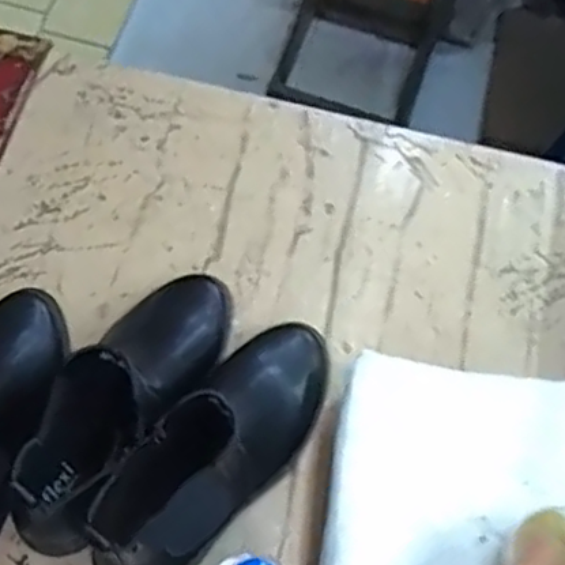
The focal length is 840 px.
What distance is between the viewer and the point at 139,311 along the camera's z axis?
0.717 meters

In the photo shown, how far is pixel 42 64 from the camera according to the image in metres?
0.889

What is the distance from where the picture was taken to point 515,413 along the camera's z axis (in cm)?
67.0

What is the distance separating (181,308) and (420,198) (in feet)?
0.931

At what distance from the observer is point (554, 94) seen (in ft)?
6.789

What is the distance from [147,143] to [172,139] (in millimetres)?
27

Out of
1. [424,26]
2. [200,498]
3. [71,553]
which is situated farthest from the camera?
[424,26]

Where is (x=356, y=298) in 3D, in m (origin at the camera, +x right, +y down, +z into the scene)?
(0.069, 0.016, 0.798)

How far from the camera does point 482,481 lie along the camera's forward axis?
0.635m

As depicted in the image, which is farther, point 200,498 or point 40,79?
point 40,79

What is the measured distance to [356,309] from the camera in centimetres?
79.5

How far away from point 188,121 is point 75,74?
5.15 inches

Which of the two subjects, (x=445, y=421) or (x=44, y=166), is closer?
(x=445, y=421)

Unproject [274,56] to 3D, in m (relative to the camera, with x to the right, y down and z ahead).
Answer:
(-0.021, -0.521, 1.983)

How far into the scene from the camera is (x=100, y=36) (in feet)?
6.880

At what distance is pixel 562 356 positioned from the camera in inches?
31.51

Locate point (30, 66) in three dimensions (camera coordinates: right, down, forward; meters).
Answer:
(-0.267, -0.229, 0.885)

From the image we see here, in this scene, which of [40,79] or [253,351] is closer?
[253,351]

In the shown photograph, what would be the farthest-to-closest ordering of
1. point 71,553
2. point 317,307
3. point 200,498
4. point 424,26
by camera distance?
point 424,26 > point 317,307 > point 71,553 > point 200,498

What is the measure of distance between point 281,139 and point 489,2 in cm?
143.6

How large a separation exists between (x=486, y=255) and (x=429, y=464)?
0.272 m

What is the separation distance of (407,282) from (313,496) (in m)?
0.241

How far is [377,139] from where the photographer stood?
0.889m
